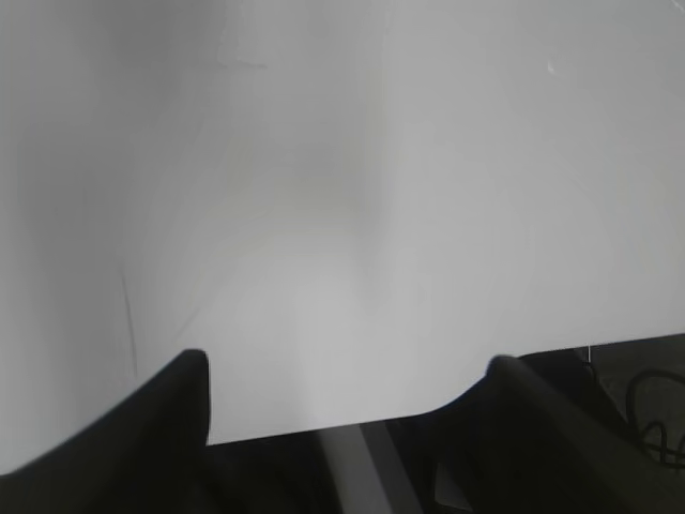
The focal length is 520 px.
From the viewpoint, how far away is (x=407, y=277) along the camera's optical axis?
0.271 meters

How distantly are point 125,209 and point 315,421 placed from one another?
141mm

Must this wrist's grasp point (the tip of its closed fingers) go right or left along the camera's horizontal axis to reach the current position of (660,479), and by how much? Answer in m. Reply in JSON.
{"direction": "right", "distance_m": 0.043}

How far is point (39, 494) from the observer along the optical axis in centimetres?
6.7

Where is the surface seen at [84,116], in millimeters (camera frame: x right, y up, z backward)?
(-117, 56, -241)

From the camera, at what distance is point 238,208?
0.255 metres

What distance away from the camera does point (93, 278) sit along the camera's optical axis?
0.820 feet

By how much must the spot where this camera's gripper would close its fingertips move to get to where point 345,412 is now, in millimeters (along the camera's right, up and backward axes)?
(-1, -58, -154)

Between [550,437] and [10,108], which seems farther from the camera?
[10,108]

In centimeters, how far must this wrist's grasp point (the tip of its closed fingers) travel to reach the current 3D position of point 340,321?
14.9

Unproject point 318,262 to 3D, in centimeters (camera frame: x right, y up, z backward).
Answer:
(-1.2, -1.2, -26.4)

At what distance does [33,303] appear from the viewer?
24.8 cm

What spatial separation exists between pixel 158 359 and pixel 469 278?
0.161 m

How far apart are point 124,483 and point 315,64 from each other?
21.1 cm

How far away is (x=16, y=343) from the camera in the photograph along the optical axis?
249mm

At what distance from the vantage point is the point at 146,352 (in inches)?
10.13

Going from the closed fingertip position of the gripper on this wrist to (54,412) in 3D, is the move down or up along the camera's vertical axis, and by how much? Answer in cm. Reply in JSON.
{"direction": "down", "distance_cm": 5.1}

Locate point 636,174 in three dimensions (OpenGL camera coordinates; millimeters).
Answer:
(155, 35, -280)

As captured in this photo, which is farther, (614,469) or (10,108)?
(10,108)

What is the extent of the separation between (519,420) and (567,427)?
1.4 cm

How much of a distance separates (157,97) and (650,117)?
0.248 meters

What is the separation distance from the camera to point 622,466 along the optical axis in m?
0.077

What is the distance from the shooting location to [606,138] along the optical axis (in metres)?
0.276

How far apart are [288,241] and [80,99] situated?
0.114 m
